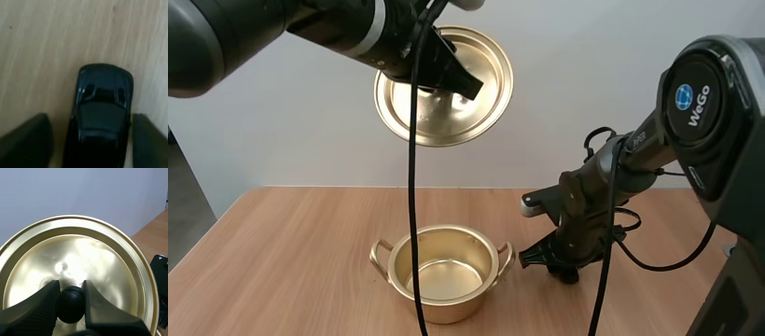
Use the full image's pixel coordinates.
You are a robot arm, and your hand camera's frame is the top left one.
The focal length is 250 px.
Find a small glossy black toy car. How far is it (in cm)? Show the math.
Position in the image: (99, 124)
Endpoints: (68, 130), (127, 140)
Size in pixels = sqrt((127 - 68)**2 + (140 - 130)**2) = 60 px
Real size ~ 2.7 cm
Depth = focal length * real size / size in pixels = 250 * 2.7 / 60 = 11.2 cm
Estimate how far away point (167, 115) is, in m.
0.13
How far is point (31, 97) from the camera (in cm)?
12.2
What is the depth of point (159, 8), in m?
0.14
